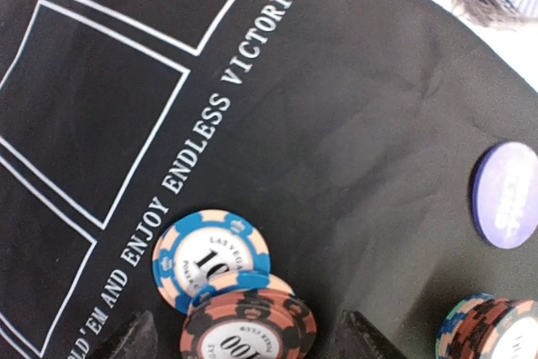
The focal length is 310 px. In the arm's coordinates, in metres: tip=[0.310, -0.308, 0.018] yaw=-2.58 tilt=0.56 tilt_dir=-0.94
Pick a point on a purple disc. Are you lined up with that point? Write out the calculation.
Purple disc: at (504, 198)
Spot straight below the gripper: (246, 328)
Offset right in the image ≈ 0.110 m
Offset up in the image ≈ 0.040 m
Image right, in the arm's axes = (cos(yaw), sin(yaw)) = (cos(-2.58), sin(-2.58)) = (-0.846, -0.533)
Image up, in the arm's axes = (-sin(yaw), cos(yaw)) = (0.533, -0.846)
Move = offset right × image right + offset up × image up = 0.110 × (-0.846, -0.533) + 0.040 × (0.533, -0.846) = (-0.072, -0.092) m
Target = tip + move = (0.310, -0.308) + (-0.072, -0.092) = (0.238, -0.400) m
Length of the move = √((-0.072)² + (-0.092)²) = 0.117 m
Lined up (within 0.02 m)? 0.117 ≥ 0.02, so no
